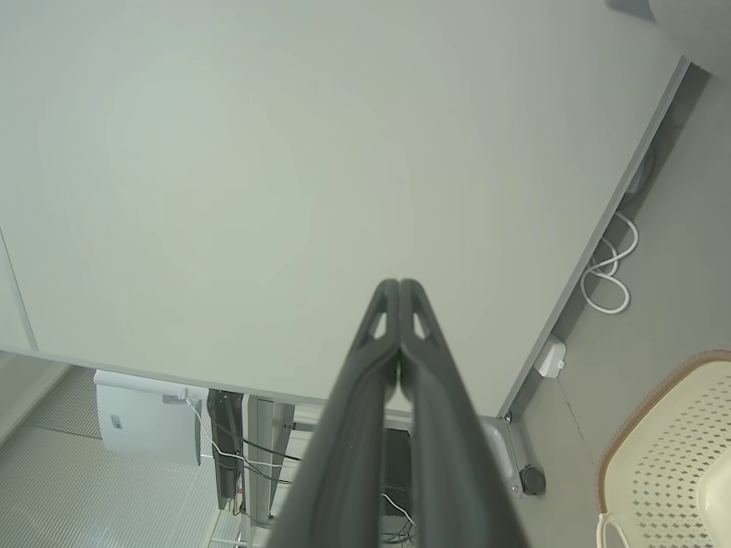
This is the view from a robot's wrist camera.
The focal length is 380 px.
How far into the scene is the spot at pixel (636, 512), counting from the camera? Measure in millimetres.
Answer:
438 mm.
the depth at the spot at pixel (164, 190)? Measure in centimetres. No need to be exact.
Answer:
70 cm.
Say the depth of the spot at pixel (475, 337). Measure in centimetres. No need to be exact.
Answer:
84 cm.
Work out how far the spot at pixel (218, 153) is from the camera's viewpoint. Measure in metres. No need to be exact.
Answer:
0.66 m.
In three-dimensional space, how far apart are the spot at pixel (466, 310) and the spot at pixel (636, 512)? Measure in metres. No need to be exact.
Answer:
0.45 m.
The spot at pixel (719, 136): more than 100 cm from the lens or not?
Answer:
No.
